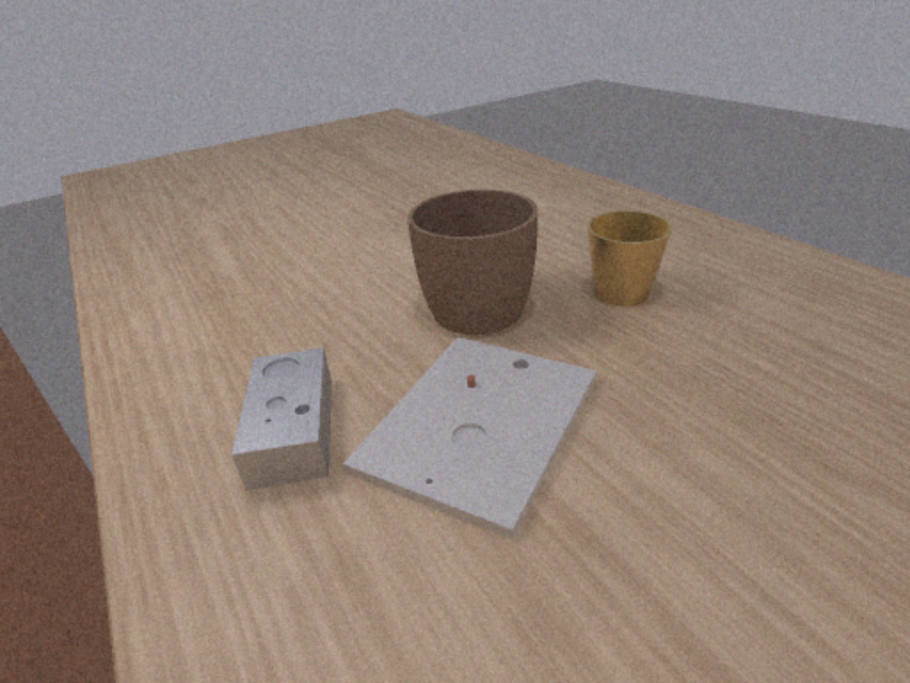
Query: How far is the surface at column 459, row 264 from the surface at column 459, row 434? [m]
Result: 0.16
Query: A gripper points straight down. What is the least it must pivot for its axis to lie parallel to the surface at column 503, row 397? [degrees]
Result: 90
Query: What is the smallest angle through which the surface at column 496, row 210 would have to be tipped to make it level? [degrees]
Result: 89
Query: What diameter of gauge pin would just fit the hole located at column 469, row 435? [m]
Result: 0.03
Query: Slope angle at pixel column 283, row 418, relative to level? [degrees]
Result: 1
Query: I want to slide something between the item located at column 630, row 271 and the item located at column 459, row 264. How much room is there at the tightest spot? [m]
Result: 0.06
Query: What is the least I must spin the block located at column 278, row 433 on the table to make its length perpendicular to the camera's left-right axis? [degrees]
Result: 7
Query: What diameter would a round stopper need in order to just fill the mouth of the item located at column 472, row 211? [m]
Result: 0.12
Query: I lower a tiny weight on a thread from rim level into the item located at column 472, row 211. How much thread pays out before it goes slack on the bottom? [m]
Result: 0.10
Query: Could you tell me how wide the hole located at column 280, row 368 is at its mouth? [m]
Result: 0.03
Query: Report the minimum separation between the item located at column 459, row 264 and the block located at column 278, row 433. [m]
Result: 0.12
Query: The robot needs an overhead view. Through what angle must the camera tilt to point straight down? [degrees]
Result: 56
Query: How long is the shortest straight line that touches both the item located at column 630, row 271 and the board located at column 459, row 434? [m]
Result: 0.13
